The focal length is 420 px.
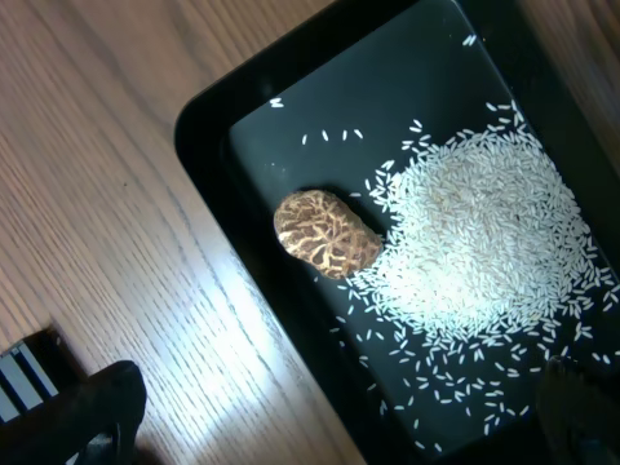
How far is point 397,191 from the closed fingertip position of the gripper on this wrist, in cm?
17.1

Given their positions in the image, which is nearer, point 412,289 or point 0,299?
point 412,289

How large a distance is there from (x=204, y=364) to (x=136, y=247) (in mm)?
91

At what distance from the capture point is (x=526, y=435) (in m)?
0.24

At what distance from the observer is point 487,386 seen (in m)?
0.25

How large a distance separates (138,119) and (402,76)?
168 millimetres

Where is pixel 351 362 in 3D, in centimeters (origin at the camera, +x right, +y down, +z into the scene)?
(2.7, 8.3, 26.6)

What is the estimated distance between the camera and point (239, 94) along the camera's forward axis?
239 millimetres

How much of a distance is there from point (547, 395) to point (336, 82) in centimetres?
20.8

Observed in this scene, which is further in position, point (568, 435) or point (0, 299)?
point (0, 299)

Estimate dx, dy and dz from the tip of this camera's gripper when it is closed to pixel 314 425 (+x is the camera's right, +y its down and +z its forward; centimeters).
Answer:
(-0.3, 9.5, 18.3)

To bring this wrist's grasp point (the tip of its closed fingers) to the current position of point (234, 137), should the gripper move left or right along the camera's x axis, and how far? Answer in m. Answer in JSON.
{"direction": "left", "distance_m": 0.052}

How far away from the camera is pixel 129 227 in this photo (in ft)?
0.94

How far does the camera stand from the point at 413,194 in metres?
0.25

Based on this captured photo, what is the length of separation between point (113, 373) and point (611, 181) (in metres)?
0.23

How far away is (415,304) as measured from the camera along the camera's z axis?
25.4cm

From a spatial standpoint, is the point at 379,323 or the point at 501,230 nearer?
the point at 501,230

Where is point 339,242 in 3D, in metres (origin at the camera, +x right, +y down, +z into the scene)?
(0.017, 0.005, 0.235)

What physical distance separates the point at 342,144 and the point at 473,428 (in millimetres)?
196

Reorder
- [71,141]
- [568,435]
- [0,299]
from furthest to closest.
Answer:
[0,299] > [71,141] > [568,435]

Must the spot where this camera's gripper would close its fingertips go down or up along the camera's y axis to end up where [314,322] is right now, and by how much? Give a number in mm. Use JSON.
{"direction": "down", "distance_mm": 23}

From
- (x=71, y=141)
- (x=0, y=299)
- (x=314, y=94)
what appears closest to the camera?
(x=314, y=94)

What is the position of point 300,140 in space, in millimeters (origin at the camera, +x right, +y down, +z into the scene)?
(-5, -56, 257)

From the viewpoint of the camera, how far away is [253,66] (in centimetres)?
21.9

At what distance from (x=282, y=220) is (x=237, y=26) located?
4.88 inches

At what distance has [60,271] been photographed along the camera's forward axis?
298mm

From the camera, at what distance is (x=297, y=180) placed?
0.852ft
